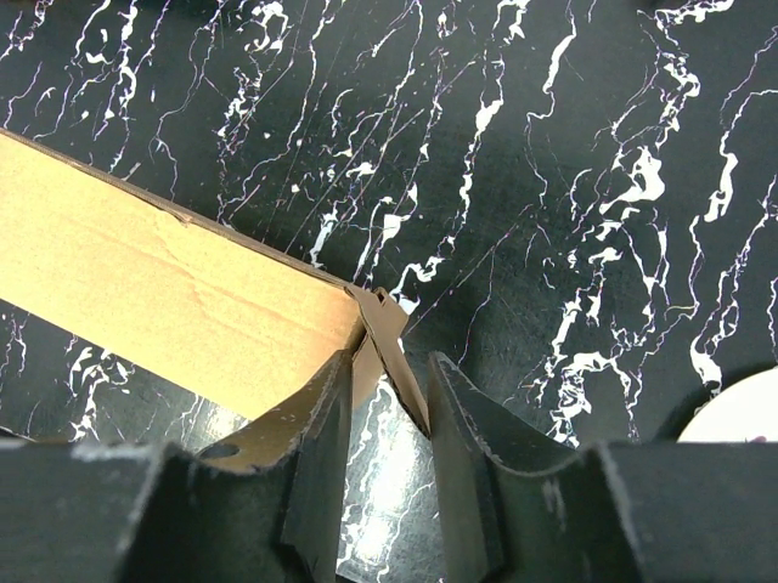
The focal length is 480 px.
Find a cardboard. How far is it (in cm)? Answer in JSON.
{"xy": [225, 316], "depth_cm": 17.5}
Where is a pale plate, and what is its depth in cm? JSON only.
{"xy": [742, 415], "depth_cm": 31.4}
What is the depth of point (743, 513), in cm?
3.1
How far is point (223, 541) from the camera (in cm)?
4.7
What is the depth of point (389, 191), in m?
0.36
